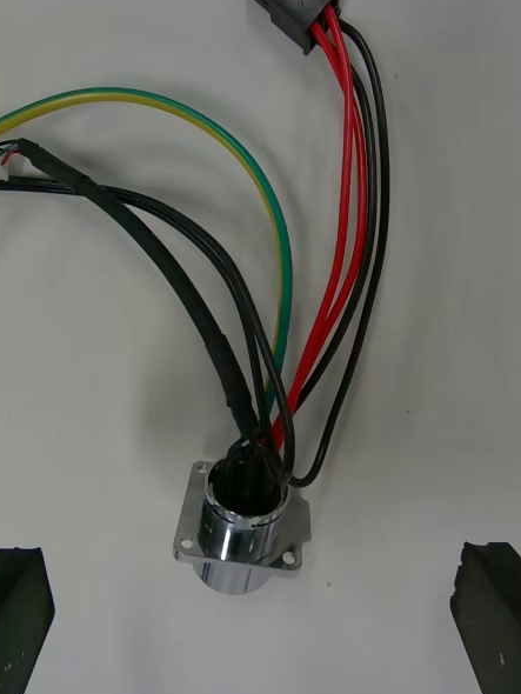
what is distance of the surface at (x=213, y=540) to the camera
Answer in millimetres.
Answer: 106 mm
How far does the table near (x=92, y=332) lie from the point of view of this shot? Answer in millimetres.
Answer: 132 mm
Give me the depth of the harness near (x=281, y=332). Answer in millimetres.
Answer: 122 mm
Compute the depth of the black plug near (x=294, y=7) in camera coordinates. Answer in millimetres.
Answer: 111 mm
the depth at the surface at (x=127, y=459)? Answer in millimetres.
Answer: 135 mm
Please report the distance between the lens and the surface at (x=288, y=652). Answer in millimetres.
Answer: 134 mm
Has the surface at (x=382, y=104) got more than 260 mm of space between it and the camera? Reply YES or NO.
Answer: NO
